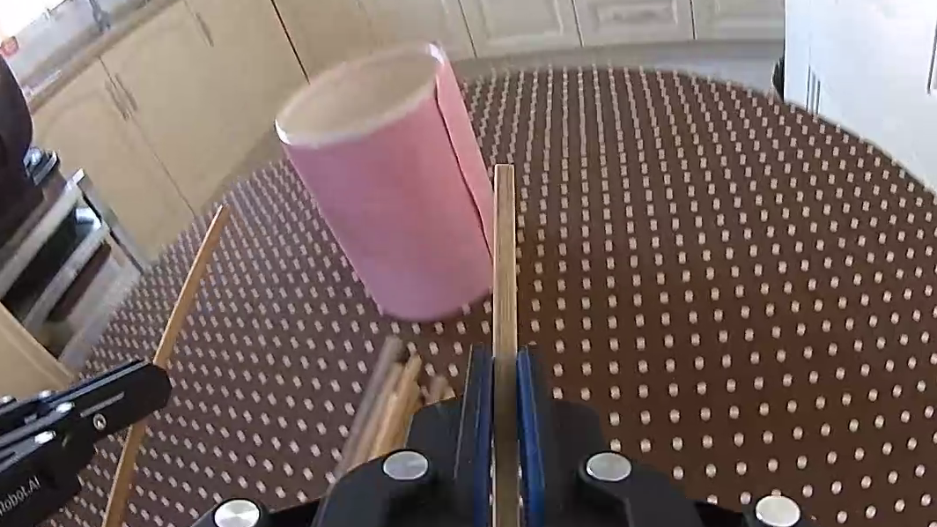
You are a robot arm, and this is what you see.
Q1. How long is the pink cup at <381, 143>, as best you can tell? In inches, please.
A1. 5.2 in

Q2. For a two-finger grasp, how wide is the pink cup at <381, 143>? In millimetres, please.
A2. 74 mm

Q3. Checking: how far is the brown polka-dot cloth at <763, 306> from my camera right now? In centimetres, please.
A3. 22.2 cm

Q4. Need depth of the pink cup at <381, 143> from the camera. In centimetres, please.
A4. 20.1 cm

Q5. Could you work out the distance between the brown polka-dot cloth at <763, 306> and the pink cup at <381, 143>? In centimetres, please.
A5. 17.7 cm

